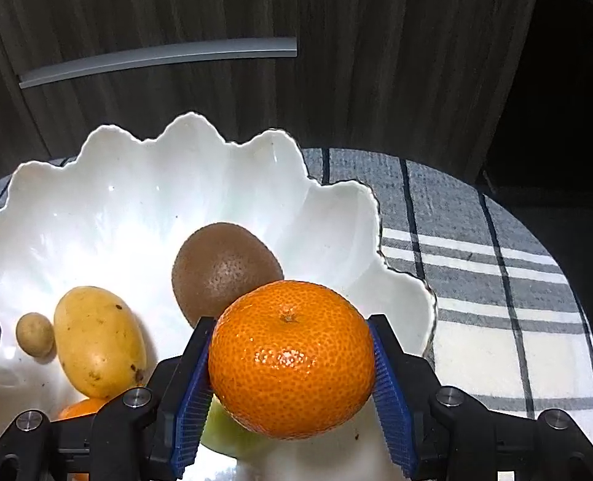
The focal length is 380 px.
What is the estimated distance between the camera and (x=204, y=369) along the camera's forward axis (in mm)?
94

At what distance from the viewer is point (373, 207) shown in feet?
0.580

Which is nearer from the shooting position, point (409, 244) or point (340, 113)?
point (409, 244)

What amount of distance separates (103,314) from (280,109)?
59.8cm

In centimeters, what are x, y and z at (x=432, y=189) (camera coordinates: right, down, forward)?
(10.8, -4.0, 28.5)

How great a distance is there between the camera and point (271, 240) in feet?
0.725

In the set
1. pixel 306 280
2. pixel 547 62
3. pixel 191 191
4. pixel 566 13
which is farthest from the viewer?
pixel 547 62

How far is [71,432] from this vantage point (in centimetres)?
6.5

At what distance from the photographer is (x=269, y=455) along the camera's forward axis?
16.4cm

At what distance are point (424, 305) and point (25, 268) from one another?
0.242 meters

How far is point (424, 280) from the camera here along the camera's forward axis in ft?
0.771

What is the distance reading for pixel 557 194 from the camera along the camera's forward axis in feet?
1.660

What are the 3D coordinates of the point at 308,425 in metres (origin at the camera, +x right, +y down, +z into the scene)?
(0.003, 0.047, 0.089)

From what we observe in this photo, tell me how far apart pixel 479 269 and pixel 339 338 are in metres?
0.184

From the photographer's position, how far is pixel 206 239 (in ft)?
0.602

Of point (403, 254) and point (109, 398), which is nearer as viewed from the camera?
point (109, 398)

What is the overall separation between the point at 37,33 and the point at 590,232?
1010 millimetres

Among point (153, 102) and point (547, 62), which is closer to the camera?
point (547, 62)

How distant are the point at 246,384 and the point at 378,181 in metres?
0.229

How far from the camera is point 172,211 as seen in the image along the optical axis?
0.784ft

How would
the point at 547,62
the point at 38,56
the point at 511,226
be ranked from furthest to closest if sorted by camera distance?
the point at 38,56, the point at 547,62, the point at 511,226

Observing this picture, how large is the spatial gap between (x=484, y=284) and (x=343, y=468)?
0.153m

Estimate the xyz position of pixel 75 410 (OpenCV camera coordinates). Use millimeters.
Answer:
(-101, 80, 140)
